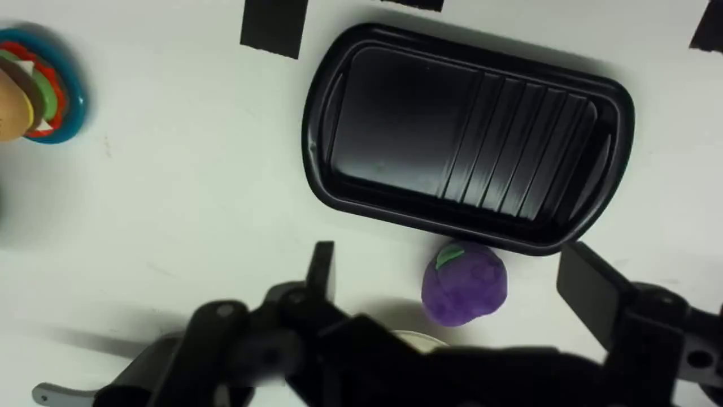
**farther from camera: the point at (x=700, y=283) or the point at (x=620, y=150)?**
the point at (x=700, y=283)

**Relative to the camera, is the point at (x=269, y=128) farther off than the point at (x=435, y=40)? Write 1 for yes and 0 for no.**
1

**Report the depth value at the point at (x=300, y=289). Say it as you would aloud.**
twelve centimetres

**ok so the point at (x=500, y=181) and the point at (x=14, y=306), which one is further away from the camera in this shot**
the point at (x=14, y=306)

